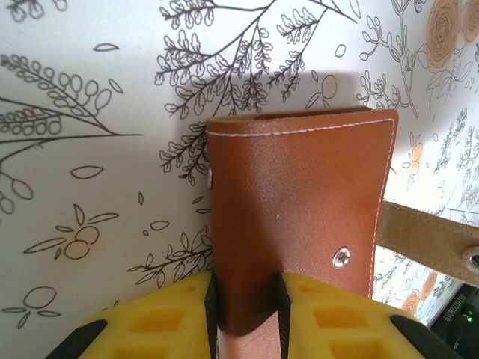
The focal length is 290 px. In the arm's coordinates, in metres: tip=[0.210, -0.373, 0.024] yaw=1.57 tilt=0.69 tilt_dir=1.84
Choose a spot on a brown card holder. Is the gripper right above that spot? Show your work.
Brown card holder: pixel (300, 187)
Going straight down, the gripper lands at: (247, 286)
Offset right in the picture ≈ 0.012 m
Offset up in the picture ≈ 0.033 m
Picture right, in the arm's axes = (cos(yaw), sin(yaw)) = (cos(1.57), sin(1.57)) = (0.001, 1.000)
Picture up, in the arm's axes = (-sin(yaw), cos(yaw)) = (-1.000, 0.001)
Move = offset right × picture right + offset up × picture up = 0.012 × (0.001, 1.000) + 0.033 × (-1.000, 0.001) = (-0.033, 0.012) m
Target = tip + move = (0.210, -0.373) + (-0.033, 0.012) = (0.177, -0.361) m
Distance to move = √((-0.033)² + 0.012²) = 0.035 m
Lined up (within 0.02 m)? 0.035 ≥ 0.02, so no
